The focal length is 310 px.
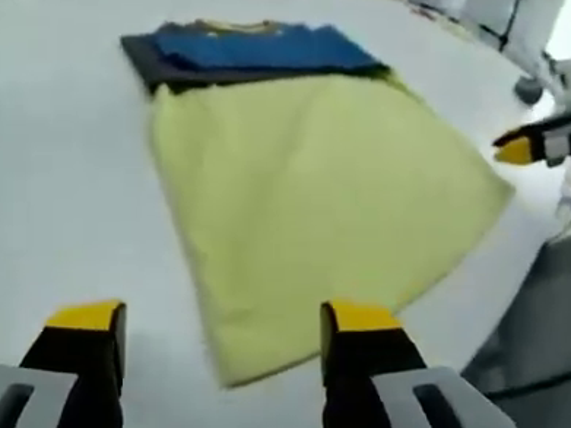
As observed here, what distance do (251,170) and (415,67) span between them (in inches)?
18.04

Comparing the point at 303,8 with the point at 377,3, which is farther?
the point at 377,3

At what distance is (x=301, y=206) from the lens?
21.5 cm

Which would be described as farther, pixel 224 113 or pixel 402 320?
pixel 224 113

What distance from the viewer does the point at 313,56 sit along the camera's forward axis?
1.230ft

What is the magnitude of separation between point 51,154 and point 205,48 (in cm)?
21.7

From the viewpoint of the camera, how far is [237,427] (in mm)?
123

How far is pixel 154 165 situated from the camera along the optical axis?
0.20 m

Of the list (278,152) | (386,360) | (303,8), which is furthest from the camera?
(303,8)

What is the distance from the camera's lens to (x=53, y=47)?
0.906ft

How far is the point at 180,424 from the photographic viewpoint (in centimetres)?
11.6

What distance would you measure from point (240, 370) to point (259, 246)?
75 millimetres

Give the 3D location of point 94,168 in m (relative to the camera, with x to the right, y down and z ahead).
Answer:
(-0.134, -0.029, 0.188)

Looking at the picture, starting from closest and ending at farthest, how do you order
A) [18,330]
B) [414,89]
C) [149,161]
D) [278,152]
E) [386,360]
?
[386,360]
[18,330]
[149,161]
[278,152]
[414,89]

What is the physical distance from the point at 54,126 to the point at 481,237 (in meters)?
0.39

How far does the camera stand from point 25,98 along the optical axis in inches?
8.21

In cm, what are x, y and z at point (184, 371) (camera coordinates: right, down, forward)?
(-4.4, 7.9, 13.3)

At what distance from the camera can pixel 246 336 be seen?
0.15 metres

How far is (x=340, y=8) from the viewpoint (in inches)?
27.72

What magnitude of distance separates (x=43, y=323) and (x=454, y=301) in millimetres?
262

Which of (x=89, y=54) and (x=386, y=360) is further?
(x=89, y=54)

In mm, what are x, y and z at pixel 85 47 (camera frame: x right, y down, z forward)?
(-246, -207, 289)

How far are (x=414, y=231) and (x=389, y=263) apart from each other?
43mm
